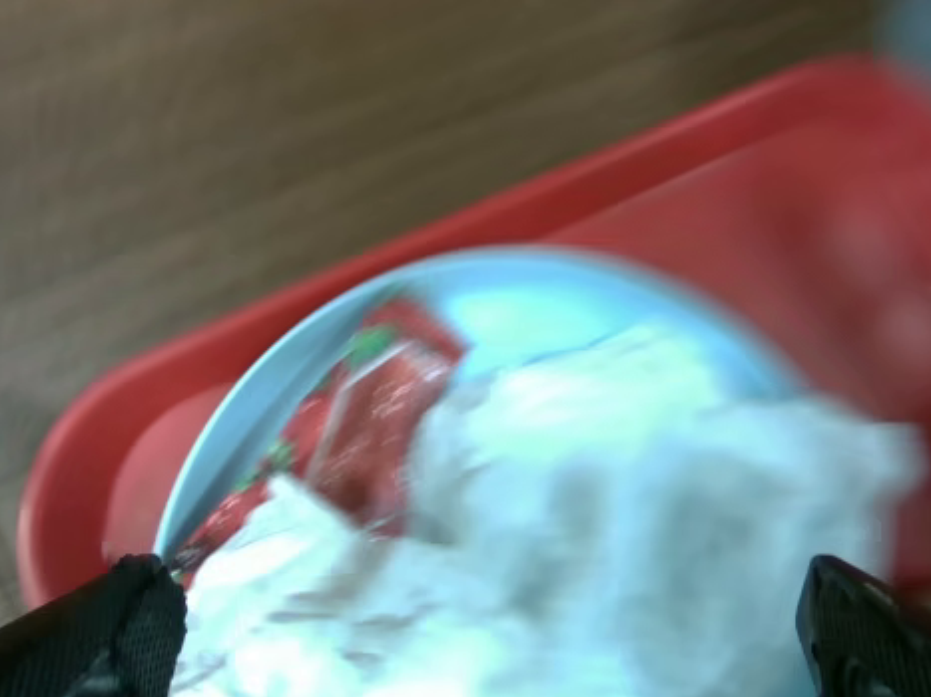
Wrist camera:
<question>Would the horizontal pixel coordinate of the centre be larger than that of the crumpled white paper napkin seen at column 650, row 520?</question>
<answer>No</answer>
<question>Would turning the camera left reduce the error in centring the crumpled white paper napkin seen at column 650, row 520?</question>
<answer>No</answer>
